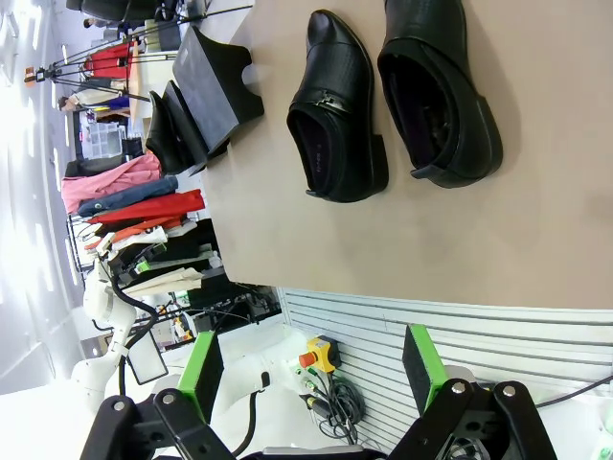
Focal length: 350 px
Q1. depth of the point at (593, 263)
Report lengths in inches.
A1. about 9.1 inches

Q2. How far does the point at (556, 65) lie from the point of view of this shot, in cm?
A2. about 21.5 centimeters

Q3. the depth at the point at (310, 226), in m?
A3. about 0.619 meters

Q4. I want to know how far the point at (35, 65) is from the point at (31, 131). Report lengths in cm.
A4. about 113.4 centimeters

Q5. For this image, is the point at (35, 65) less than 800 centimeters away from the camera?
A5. yes

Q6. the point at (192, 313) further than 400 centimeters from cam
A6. no

